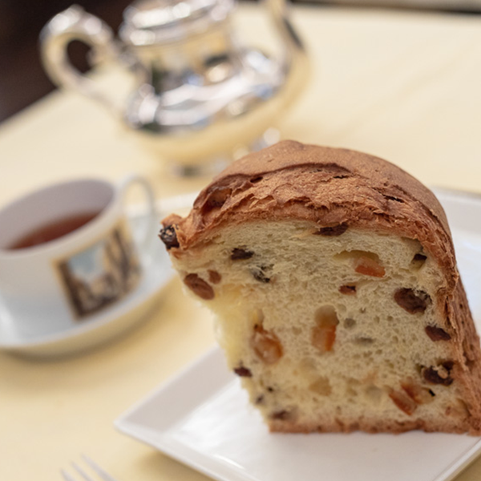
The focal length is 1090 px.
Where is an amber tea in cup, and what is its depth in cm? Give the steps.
Location: (53, 230)
Opposite edges: (8, 248), (99, 212)
Span in the image = sqrt((99 - 8)**2 + (248 - 212)**2) = 98 px
Real span ~ 5.4 cm
Depth = focal length * real span / span in the image = 1090 * 5.4 / 98 = 60.1 cm
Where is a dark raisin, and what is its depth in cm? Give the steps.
Location: (412, 300)
Opposite edges: (394, 295), (427, 304)
Span in the image = sqrt((427 - 394)**2 + (304 - 295)**2) = 34 px
Real span ~ 1.4 cm
Depth = focal length * real span / span in the image = 1090 * 1.4 / 34 = 44.9 cm
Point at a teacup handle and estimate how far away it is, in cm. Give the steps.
Location: (151, 212)
Opposite edges: (133, 174), (149, 246)
Span in the image = sqrt((149 - 133)**2 + (246 - 174)**2) = 74 px
Real span ~ 4.3 cm
Depth = focal length * real span / span in the image = 1090 * 4.3 / 74 = 63.3 cm
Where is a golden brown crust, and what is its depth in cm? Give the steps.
Location: (320, 198)
Opposite edges: (168, 217), (442, 210)
Span in the image = sqrt((442 - 168)**2 + (217 - 210)**2) = 274 px
Real span ~ 11.4 cm
Depth = focal length * real span / span in the image = 1090 * 11.4 / 274 = 45.4 cm
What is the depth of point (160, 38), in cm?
66.6
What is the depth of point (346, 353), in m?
0.48
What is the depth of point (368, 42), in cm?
80.9
